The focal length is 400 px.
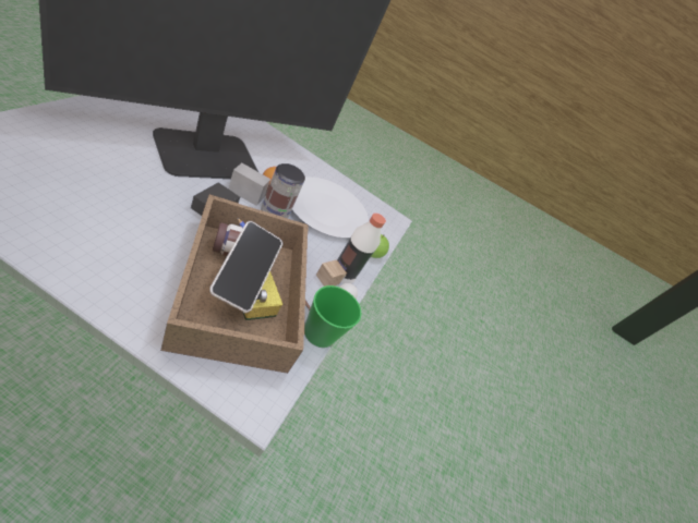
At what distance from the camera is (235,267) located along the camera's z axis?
26.15 inches

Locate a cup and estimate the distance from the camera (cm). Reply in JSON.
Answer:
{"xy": [334, 312], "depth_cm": 76.2}

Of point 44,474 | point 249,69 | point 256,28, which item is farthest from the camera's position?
point 44,474

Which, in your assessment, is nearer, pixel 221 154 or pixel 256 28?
pixel 256 28

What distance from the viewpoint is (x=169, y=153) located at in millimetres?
904

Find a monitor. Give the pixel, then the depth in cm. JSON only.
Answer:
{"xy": [211, 64], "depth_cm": 80.6}

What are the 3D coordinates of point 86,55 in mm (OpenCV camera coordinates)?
(-453, -357, 700)

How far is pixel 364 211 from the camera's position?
106.9cm

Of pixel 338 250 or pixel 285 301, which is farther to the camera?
pixel 338 250

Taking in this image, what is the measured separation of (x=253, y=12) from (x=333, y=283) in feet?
1.787

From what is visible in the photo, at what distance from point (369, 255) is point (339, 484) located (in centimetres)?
98.0

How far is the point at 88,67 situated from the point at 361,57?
0.556 m

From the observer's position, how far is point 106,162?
32.16 inches

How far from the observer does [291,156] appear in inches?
44.47

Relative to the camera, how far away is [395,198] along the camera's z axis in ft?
9.525

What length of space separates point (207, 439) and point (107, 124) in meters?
0.985

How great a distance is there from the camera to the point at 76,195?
733 millimetres

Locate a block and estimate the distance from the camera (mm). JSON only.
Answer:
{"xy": [249, 184], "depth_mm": 894}

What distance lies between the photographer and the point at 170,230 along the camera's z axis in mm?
770

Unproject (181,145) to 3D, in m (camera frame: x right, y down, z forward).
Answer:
(-0.389, -0.270, 0.940)
